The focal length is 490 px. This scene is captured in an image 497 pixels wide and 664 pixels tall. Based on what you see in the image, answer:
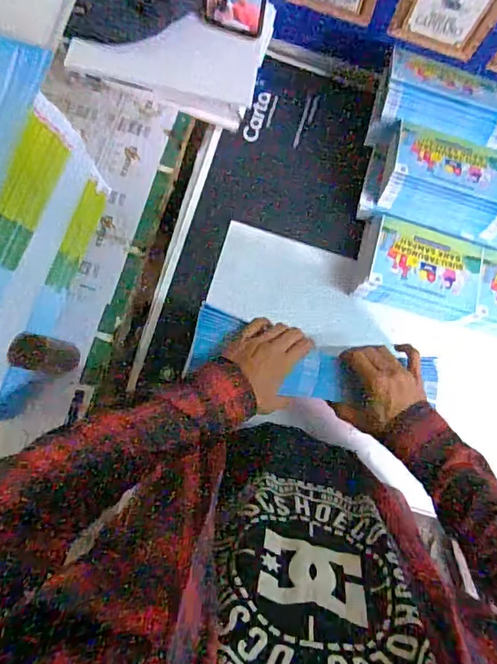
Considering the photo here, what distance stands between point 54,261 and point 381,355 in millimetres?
403

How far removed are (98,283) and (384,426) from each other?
41.4 centimetres

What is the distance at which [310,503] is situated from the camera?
39.8cm

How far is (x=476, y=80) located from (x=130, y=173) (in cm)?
51.1

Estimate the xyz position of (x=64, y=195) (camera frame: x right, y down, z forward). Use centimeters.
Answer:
(-20.0, -15.1, 55.9)

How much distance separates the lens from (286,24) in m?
0.725

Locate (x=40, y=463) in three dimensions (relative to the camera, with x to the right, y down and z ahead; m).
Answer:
(-0.155, 0.099, 0.395)

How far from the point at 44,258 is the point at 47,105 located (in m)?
0.171

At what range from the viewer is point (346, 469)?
459mm

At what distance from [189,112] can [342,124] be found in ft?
0.774

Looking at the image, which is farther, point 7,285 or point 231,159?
point 231,159

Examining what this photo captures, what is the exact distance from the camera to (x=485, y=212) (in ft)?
2.063

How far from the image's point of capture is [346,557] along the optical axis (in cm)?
34.1

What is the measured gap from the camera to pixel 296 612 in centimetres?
28.5

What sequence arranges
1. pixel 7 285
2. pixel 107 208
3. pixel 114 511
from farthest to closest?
1. pixel 107 208
2. pixel 7 285
3. pixel 114 511

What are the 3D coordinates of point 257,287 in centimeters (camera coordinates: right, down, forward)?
(1.6, -6.8, 73.2)

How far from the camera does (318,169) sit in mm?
744

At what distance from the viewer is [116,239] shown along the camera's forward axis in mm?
687

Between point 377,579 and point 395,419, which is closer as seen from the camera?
point 377,579

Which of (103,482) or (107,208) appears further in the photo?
(107,208)

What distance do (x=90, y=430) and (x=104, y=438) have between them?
1.9cm

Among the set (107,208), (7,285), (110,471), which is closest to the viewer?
(110,471)

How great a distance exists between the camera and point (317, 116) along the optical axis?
75.0 cm
